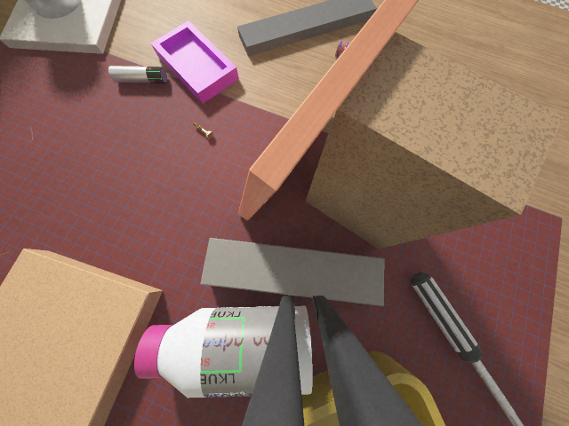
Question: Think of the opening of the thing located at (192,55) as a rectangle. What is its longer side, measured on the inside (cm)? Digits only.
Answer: 6.7

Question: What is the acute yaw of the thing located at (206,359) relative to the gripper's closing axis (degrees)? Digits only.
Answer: 1

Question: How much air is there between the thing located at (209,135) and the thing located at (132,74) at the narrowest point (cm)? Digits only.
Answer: 5.7

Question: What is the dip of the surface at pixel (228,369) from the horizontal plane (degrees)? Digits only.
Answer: 8

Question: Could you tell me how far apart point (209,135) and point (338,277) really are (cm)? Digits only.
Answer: 16.9

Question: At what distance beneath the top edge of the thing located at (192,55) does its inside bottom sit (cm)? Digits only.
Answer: 0.8

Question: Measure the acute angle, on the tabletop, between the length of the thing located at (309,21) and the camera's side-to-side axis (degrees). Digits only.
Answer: 22

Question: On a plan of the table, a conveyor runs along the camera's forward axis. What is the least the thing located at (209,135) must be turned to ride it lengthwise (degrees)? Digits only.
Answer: 55

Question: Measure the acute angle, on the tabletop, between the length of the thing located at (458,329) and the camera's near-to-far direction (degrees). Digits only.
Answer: 32

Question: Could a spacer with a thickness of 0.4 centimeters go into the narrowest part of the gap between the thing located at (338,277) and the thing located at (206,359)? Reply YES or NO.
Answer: YES

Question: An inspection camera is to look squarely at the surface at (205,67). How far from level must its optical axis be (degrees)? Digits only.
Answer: 90

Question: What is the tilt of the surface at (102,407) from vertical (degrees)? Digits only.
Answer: 1

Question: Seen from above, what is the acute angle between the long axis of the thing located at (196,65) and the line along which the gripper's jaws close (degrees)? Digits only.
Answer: 49

